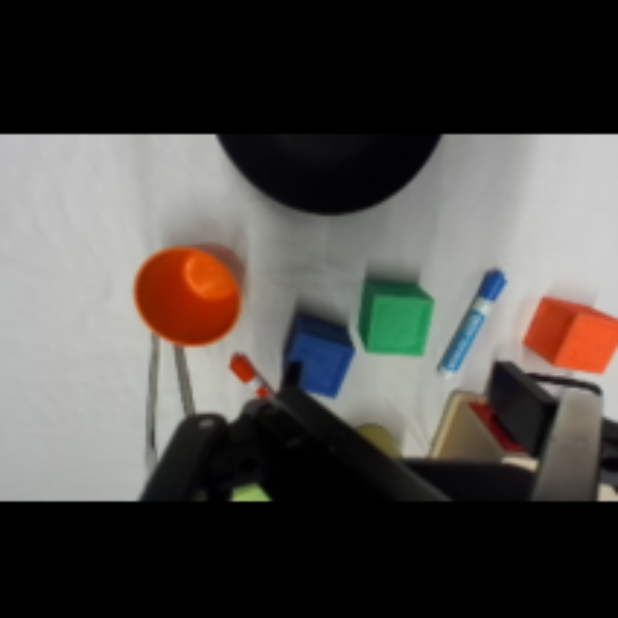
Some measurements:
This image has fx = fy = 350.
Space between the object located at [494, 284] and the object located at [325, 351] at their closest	0.107 m
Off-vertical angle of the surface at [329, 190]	30 degrees
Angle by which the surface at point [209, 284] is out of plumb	88 degrees
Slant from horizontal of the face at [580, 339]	2 degrees
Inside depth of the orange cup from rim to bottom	0.077 m
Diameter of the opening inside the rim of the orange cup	0.073 m
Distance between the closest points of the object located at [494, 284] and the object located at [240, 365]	0.183 m
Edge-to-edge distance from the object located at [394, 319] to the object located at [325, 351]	0.010 m
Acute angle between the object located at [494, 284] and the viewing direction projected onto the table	21 degrees
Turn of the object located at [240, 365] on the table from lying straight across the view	54 degrees
